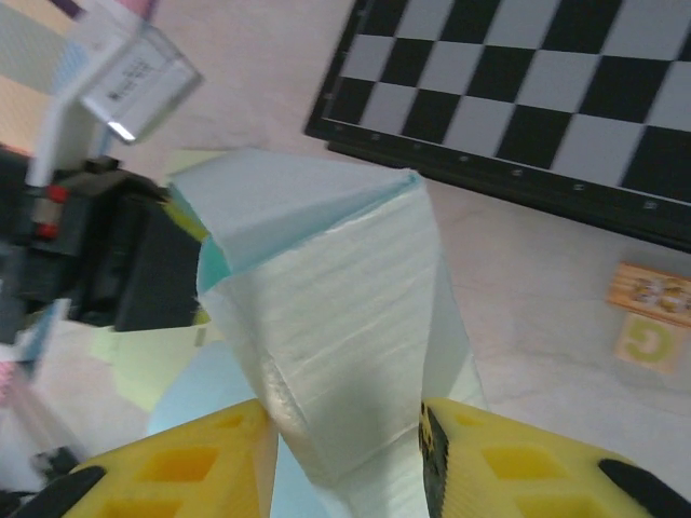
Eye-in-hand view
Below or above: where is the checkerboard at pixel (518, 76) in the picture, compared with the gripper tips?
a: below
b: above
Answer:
b
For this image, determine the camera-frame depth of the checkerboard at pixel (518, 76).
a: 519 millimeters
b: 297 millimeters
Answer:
b
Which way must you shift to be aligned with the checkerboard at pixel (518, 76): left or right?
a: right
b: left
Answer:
a
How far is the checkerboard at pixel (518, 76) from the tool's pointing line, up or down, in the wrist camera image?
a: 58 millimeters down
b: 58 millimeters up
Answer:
b
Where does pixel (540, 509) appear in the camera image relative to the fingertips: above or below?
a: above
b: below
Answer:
b
